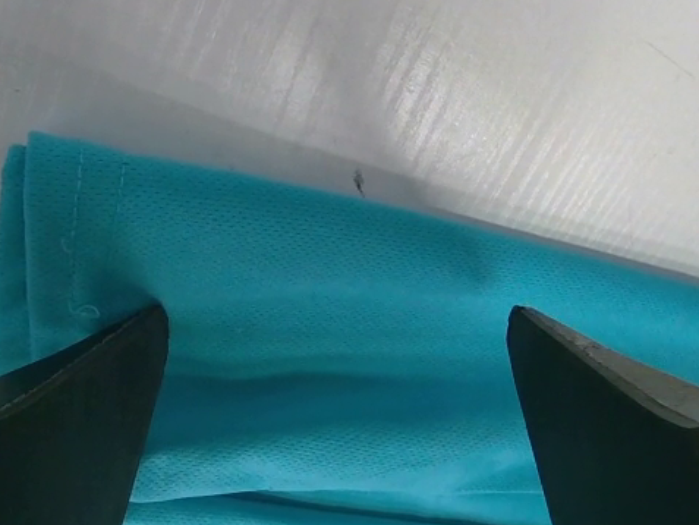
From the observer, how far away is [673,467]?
7.6 cm

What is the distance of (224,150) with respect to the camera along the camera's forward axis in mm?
136

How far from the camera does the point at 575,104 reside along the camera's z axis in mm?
152

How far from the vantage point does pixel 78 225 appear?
0.13m

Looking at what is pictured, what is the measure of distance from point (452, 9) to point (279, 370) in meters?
0.10

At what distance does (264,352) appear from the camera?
0.527 ft

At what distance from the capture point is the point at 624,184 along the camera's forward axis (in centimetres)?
17.0

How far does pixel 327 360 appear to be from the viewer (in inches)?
6.61

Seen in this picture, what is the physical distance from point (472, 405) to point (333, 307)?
61mm

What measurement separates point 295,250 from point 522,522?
16.3 centimetres

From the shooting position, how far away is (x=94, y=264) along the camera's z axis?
13.4cm

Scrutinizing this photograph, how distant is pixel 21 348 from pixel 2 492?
7.1 centimetres

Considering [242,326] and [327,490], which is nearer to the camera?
[242,326]

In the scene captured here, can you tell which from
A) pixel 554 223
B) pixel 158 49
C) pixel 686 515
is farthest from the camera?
pixel 554 223

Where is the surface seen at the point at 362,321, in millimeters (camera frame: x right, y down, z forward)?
(3, 17, 164)

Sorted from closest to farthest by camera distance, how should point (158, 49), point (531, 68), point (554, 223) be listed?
point (158, 49) < point (531, 68) < point (554, 223)

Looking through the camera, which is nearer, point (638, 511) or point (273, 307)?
point (638, 511)

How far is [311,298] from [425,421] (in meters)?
0.06

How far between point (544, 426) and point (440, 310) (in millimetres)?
52

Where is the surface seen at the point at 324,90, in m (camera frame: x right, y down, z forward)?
(-0.006, -0.040, 0.134)

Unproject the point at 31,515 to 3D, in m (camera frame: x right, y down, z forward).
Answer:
(-0.048, 0.038, 0.085)

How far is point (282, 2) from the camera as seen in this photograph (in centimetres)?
12.3

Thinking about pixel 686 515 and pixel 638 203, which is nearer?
pixel 686 515
